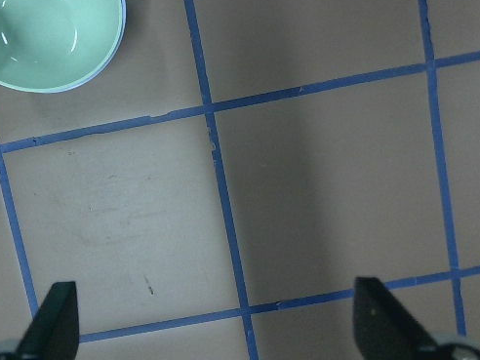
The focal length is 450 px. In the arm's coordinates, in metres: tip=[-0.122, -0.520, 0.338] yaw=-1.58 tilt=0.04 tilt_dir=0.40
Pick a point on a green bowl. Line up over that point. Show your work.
Green bowl: pixel (32, 1)
Spot straight below the gripper: (196, 156)
Error right in the picture ≈ -0.168 m
Error up in the picture ≈ 0.167 m
Picture right, in the arm's axes = (cos(yaw), sin(yaw)) = (cos(-1.58), sin(-1.58)) = (-0.009, -1.000)
Picture up, in the arm's axes = (-sin(yaw), cos(yaw)) = (1.000, -0.009)
Move = error right × picture right + error up × picture up = -0.168 × (-0.009, -1.000) + 0.167 × (1.000, -0.009) = (0.169, 0.166) m
New position = tip + move = (-0.122, -0.520) + (0.169, 0.166) = (0.047, -0.354) m
Distance to move = √(0.169² + 0.166²) = 0.237 m
Lined up before moving (within 0.02 m)? 0.237 ≥ 0.02, so no
